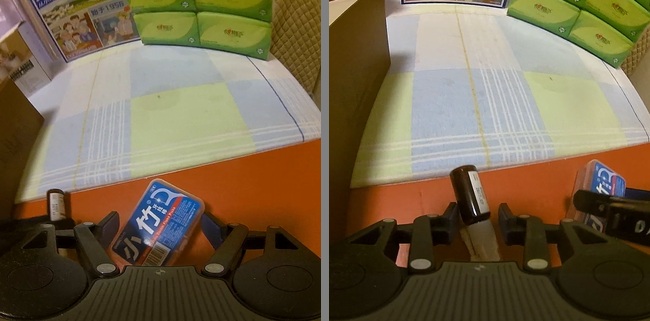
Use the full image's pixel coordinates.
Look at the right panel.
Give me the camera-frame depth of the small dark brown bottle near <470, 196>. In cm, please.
Approximately 14.6 centimeters.

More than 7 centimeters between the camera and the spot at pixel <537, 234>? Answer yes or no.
Yes

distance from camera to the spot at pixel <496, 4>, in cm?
The depth is 33.1 centimeters.

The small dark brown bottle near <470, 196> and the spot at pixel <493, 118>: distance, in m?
My estimate is 0.100 meters.

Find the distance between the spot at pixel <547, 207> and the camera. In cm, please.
That's 18.6 centimeters.

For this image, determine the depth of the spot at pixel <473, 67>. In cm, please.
About 24.1 centimeters from the camera.

